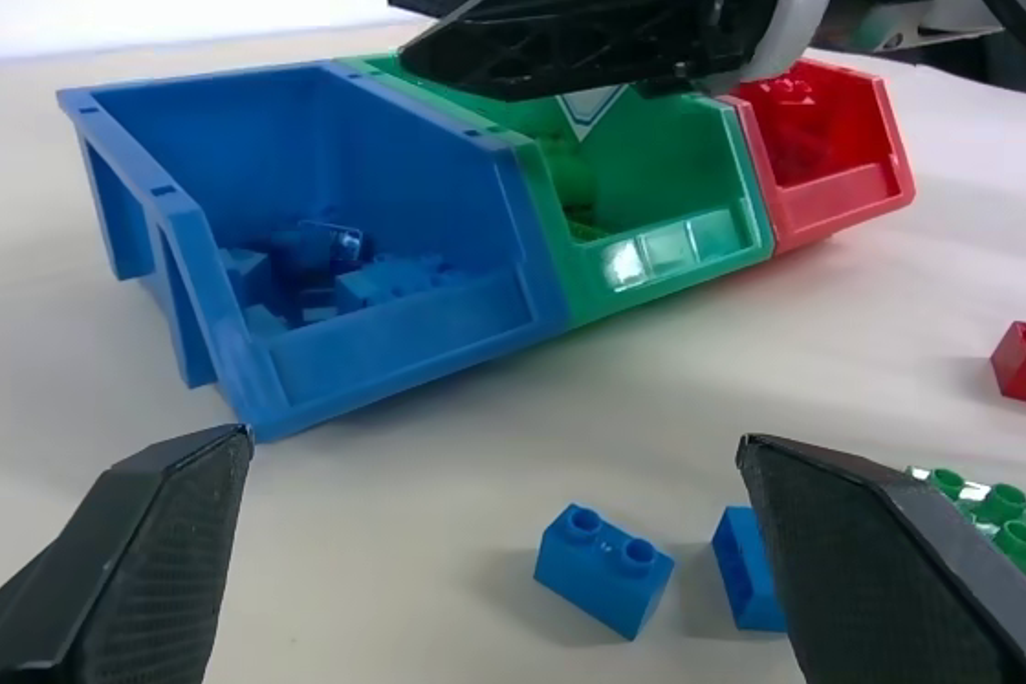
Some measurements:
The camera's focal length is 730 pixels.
If the image were mirrored left-to-right, which side would the red block at (1015, 353) be on relative to the blue block at (612, 573), left or right?
Left.
Suppose a calibration error shifted a marker from the blue block at (612, 573) to the red block at (1015, 353). In which direction is the shift, right or left?
Right.
Does `assert z(the blue block at (612, 573)) >= z(the red block at (1015, 353))` pass, with z the distance along the camera's optical axis?
No.
